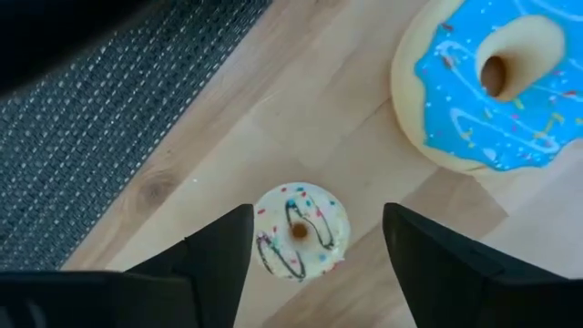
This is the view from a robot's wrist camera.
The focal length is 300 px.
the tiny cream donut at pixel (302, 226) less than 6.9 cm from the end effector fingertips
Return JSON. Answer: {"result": true}
